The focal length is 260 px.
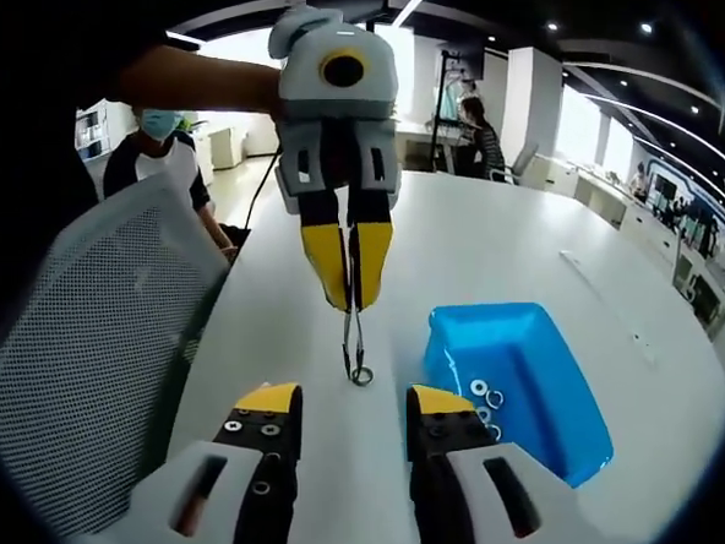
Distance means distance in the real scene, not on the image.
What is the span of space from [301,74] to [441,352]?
0.196m

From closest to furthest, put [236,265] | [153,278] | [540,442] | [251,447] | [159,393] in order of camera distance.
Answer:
[251,447] < [540,442] < [159,393] < [153,278] < [236,265]

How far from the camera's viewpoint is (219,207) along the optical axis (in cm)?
224.8

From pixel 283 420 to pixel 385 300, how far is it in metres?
0.212

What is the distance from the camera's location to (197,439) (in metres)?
0.135

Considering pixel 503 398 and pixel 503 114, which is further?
pixel 503 114

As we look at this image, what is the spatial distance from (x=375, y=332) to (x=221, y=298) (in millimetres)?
177

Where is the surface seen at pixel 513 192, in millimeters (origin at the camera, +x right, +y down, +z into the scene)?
(486, -252, 701)

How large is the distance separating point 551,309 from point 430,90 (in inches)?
164.12

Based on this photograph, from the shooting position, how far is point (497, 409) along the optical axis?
172 mm

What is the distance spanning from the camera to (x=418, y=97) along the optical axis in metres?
3.283

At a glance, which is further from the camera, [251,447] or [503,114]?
[503,114]

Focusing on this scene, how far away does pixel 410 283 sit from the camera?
1.005ft

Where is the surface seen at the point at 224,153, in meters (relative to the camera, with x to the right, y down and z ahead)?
(-2.127, -1.835, 3.299)

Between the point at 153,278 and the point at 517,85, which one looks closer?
the point at 153,278

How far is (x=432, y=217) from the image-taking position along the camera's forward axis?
0.471 m

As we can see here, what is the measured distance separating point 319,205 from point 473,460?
13.5cm

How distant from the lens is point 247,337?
0.739 ft

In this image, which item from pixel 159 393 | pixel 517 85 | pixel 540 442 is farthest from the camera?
pixel 517 85

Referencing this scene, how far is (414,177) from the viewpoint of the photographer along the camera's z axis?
69.4 cm

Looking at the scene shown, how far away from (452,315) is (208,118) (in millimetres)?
4792

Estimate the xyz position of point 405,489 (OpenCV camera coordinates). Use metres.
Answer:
(0.030, 0.146, 0.126)

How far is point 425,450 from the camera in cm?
6.3
